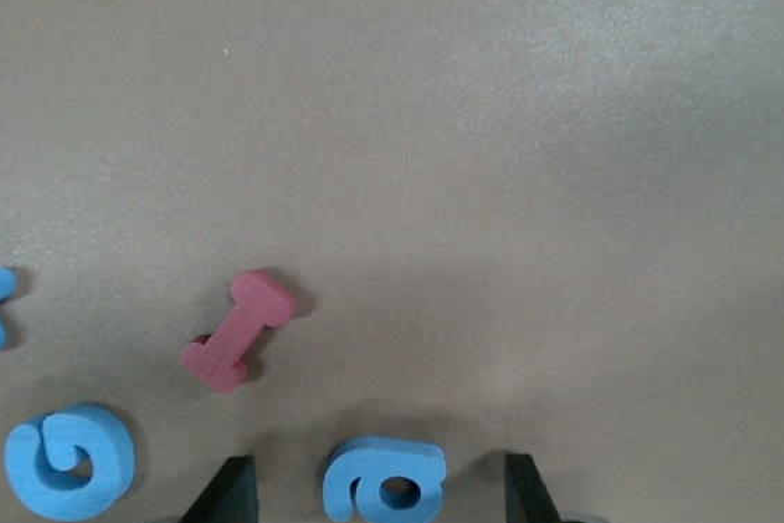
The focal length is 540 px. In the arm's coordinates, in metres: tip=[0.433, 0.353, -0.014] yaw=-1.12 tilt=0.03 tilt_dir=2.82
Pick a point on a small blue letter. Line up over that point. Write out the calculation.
Small blue letter: at (385, 481)
Going straight down, the gripper lands at: (379, 474)
Error right in the picture ≈ 0.002 m
Error up in the picture ≈ 0.002 m
Picture right, in the arm's axes = (cos(yaw), sin(yaw)) = (cos(-1.12), sin(-1.12)) = (0.436, -0.900)
Picture up, in the arm's axes = (-sin(yaw), cos(yaw)) = (0.900, 0.436)
Move = error right × picture right + error up × picture up = 0.002 × (0.436, -0.900) + 0.002 × (0.900, 0.436) = (0.003, -0.001) m
Target = tip + move = (0.433, 0.353) + (0.003, -0.001) = (0.436, 0.352) m
Length of the move = √(0.003² + (-0.001)²) = 0.003 m
Lined up before the move (within 0.02 m)? 0.003 < 0.02, so yes
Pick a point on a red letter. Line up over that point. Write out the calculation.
Red letter: at (241, 333)
Going straight down, the gripper lands at: (379, 474)
Error right in the picture ≈ -0.034 m
Error up in the picture ≈ 0.049 m
Picture right, in the arm's axes = (cos(yaw), sin(yaw)) = (cos(-1.12), sin(-1.12)) = (0.436, -0.900)
Picture up, in the arm's axes = (-sin(yaw), cos(yaw)) = (0.900, 0.436)
Move = error right × picture right + error up × picture up = -0.034 × (0.436, -0.900) + 0.049 × (0.900, 0.436) = (0.029, 0.052) m
Target = tip + move = (0.433, 0.353) + (0.029, 0.052) = (0.462, 0.405) m
Length of the move = √(0.029² + 0.052²) = 0.060 m
Lined up before the move (within 0.02 m)? 0.060 ≥ 0.02, so no
